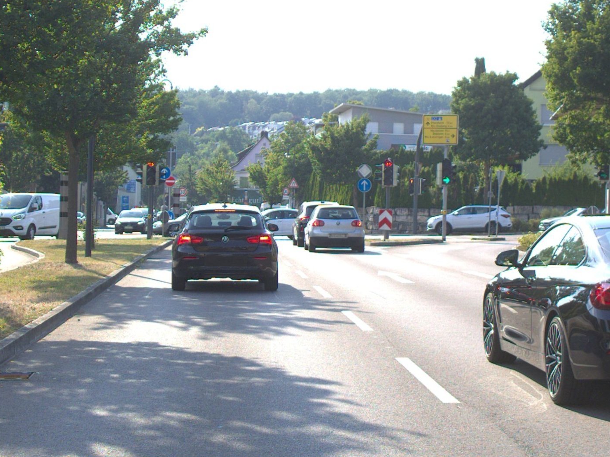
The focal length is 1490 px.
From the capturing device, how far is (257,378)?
41.5ft

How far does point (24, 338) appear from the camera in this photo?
14.4m

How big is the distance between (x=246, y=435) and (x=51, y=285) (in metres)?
14.2

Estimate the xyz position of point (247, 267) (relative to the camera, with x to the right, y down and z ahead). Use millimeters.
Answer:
(-923, 618, 23825)

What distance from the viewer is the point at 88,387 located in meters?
11.8

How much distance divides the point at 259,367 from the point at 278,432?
148 inches

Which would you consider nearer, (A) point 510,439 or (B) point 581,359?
(A) point 510,439

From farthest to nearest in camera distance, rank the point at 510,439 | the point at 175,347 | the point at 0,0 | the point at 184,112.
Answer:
1. the point at 184,112
2. the point at 0,0
3. the point at 175,347
4. the point at 510,439

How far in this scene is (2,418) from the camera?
10.1m

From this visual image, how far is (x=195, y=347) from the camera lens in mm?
15124

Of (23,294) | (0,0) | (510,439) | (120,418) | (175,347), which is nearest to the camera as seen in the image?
(510,439)

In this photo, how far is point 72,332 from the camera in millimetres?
16671

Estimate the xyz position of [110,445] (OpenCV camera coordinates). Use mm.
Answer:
(-1184, 1311, 9051)

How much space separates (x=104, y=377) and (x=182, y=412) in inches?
86.6

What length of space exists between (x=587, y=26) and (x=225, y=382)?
27.9 metres

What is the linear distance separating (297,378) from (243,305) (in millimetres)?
8803

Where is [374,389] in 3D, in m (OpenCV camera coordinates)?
(0.55, 1.26, 11.76)

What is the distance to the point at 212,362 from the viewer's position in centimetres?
1372

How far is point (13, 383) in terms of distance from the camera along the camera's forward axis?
11905mm

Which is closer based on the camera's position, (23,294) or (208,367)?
(208,367)

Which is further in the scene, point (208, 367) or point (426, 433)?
point (208, 367)

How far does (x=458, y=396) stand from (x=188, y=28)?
20.0 meters

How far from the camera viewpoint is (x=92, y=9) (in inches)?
707
